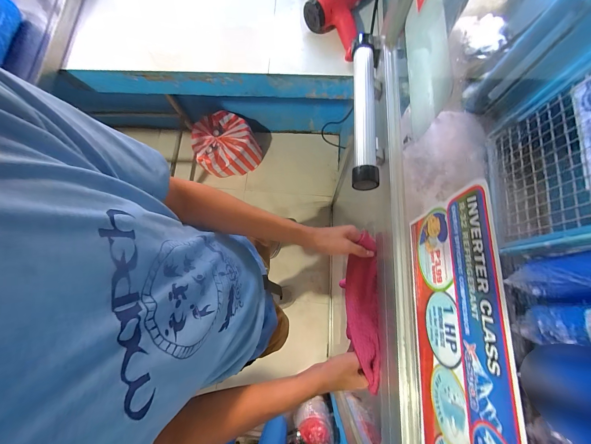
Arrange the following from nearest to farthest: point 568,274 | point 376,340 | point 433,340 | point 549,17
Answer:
point 433,340 → point 376,340 → point 568,274 → point 549,17

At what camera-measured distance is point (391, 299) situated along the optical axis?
450 millimetres

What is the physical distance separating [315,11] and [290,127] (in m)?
0.916

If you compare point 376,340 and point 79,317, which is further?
point 376,340

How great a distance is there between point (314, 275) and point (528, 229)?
1067 mm

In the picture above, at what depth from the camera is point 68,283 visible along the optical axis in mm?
172

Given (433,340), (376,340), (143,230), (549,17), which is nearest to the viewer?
(143,230)

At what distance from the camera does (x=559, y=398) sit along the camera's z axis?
1039 mm

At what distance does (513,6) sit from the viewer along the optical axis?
1.705m

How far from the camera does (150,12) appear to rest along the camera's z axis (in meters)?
0.888

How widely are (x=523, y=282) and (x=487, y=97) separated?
1197 mm

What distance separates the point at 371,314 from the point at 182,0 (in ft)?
3.722

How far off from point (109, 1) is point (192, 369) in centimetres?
116.0

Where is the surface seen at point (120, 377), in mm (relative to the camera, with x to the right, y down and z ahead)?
(-134, 119, 192)

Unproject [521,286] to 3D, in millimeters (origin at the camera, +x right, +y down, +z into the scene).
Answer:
(1055, 300, 1174)

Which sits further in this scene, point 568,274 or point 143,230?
point 568,274

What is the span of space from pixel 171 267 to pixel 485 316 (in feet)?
0.972

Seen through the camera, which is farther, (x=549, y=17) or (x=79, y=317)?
(x=549, y=17)

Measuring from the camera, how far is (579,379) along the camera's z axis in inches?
39.03

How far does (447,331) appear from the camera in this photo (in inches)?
9.73

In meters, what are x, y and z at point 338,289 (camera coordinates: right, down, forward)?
(0.239, 0.372, 1.389)

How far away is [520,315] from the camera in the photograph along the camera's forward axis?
1.186 meters

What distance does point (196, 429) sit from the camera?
0.346m
